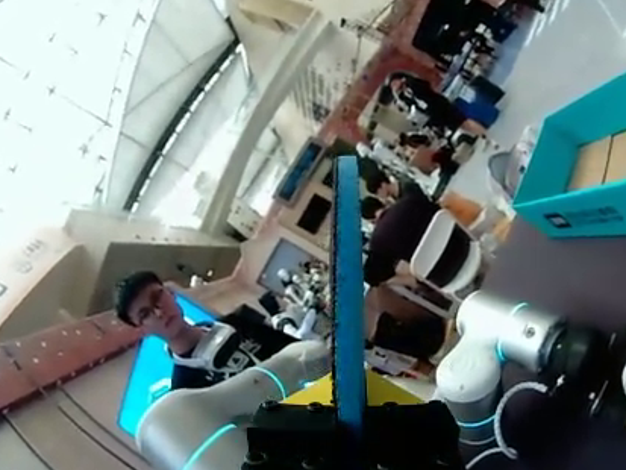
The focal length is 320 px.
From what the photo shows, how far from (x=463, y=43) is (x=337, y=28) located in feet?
8.874

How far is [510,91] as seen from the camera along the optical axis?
3570mm

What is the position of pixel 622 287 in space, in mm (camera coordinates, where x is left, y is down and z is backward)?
(-508, 79, -337)

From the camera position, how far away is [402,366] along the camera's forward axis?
2098 millimetres

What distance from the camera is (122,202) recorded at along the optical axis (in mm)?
6646

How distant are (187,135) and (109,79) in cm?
266.7

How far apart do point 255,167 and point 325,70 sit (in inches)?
115.19

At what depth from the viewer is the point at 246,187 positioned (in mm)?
7956

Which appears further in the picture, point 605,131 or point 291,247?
point 291,247

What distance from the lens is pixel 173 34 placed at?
5498 millimetres

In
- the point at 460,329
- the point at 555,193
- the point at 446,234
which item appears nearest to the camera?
the point at 460,329

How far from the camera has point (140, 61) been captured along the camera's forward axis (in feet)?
17.205

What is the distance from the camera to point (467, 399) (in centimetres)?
37.2

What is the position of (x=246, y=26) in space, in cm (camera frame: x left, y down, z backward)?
(184.5, -524.8, -671.5)

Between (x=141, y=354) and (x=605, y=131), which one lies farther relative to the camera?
(x=141, y=354)

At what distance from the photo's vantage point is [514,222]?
840 mm

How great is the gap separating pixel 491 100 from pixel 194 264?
6.960m

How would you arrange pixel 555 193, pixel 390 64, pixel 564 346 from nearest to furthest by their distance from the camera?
pixel 564 346 < pixel 555 193 < pixel 390 64

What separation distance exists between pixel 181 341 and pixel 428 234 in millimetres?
1349

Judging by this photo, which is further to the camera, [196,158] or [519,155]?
[196,158]

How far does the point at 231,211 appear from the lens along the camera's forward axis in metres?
7.829

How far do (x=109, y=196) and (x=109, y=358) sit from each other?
4.640 m

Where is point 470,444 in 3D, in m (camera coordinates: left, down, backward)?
(-0.310, 0.430, -0.489)
